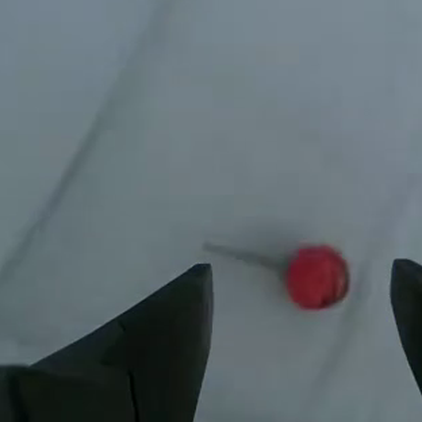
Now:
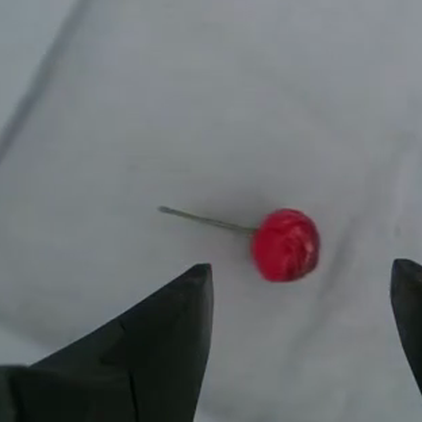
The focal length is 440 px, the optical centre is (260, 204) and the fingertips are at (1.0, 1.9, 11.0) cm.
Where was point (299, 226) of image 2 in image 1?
[329, 259]
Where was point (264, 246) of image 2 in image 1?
[297, 278]
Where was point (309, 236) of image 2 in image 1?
[338, 267]
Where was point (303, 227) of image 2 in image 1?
[333, 260]
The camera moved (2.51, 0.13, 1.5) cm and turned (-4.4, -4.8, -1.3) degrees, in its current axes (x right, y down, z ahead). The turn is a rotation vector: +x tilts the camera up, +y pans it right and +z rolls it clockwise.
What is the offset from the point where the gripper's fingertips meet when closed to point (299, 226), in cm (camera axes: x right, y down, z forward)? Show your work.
In image 1: (329, 259)
Lens distortion: small
With the camera's turn undone = (329, 259) rotated by (4.4, 4.8, 1.3) degrees = (366, 228)
Parallax in x = 366 - 299 = 67 px
Pixels from centre = 366 - 260 = 106 px
Depth = (focal length × move right - pixels from centre × move ahead) / parallax = (440 × 2.51 - 106 × 1.5) / 67 = (1104.4 - 159) / 67 = 945.4 / 67 = 14.1 cm
Right of the camera = (x - centre x) × depth / focal length = (299 - 260) × 14.1 / 440 = 1.2 cm
Down from the camera = (y - centre y) × depth / focal length = (226 - 204) × 14.1 / 440 = 0.7 cm
From the fingertips = (right, down, depth) - fingertips = (1.2, 0.7, 14.1) - (1.0, 1.9, 11.0) = (0.2, -1.2, 3.1) cm
Between the fingers? no
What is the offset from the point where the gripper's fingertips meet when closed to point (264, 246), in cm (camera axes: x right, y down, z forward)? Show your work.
In image 1: (297, 278)
Lens distortion: small
With the camera's turn undone = (297, 278) rotated by (4.4, 4.8, 1.3) degrees = (333, 245)
Parallax in x = 333 - 264 = 69 px
Pixels from centre = 333 - 260 = 73 px
Depth = (focal length × move right - pixels from centre × move ahead) / parallax = (440 × 2.51 - 73 × 1.5) / 69 = (1104.4 - 109.5) / 69 = 994.9 / 69 = 14.4 cm
Right of the camera = (x - centre x) × depth / focal length = (264 - 260) × 14.4 / 440 = 0.1 cm
Down from the camera = (y - centre y) × depth / focal length = (246 - 204) × 14.4 / 440 = 1.4 cm
From the fingertips = (right, down, depth) - fingertips = (0.1, 1.4, 14.4) - (1.0, 1.9, 11.0) = (-0.9, -0.5, 3.4) cm
Between the fingers? no
